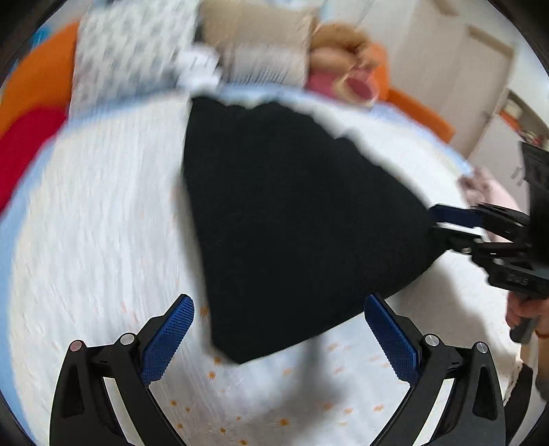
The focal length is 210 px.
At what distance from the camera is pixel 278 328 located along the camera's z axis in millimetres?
147

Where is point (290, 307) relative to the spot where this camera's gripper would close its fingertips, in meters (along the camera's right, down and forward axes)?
(0.009, 0.019, 0.023)

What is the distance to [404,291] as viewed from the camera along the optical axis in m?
0.21

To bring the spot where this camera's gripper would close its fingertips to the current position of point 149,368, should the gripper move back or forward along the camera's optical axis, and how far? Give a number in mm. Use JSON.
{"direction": "back", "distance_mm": 74}

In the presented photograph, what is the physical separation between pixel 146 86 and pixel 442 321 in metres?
0.79

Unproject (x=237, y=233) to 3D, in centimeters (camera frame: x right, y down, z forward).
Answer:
(-3.5, -0.3, 18.3)

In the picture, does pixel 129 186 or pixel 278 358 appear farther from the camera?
pixel 129 186

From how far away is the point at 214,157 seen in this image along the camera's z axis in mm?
240

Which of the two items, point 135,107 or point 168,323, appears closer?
point 168,323

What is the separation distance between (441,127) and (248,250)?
1.16 m

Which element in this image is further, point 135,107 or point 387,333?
point 135,107

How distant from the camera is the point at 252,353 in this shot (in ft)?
0.46

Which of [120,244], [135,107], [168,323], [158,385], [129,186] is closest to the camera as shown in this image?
[168,323]

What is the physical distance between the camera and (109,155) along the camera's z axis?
9.65 inches

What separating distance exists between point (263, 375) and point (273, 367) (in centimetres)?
1.1

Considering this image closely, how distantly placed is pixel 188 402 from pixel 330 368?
0.378ft

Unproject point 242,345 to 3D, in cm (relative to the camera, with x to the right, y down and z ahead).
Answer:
(-2.6, 8.1, 13.9)

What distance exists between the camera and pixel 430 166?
0.48 m

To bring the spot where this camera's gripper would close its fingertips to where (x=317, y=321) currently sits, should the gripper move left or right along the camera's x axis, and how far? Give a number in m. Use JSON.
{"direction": "right", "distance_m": 0.031}

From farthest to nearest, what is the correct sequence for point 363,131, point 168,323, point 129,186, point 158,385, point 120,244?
1. point 363,131
2. point 129,186
3. point 120,244
4. point 158,385
5. point 168,323

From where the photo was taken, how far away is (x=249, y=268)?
0.547 ft

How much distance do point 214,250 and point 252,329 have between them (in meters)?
0.07

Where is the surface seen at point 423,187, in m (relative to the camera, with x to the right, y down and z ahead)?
(0.316, -0.107, 0.373)

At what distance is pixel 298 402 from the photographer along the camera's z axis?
4.88 inches

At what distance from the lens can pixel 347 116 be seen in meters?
0.55

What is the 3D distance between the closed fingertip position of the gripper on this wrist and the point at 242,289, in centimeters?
3.9

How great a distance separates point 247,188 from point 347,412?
232 millimetres
